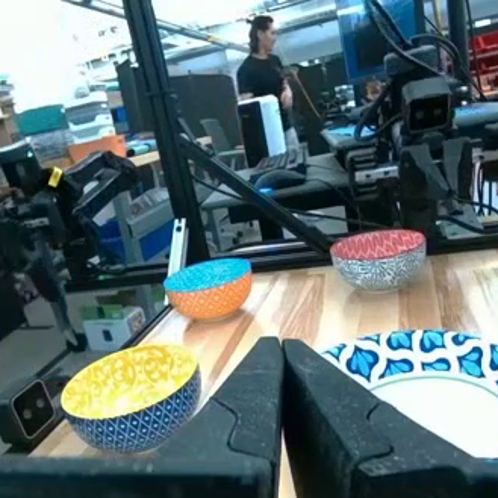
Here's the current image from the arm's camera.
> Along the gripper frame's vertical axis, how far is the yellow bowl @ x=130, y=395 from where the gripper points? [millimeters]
210 mm down.
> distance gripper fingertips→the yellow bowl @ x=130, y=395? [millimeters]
375 mm.
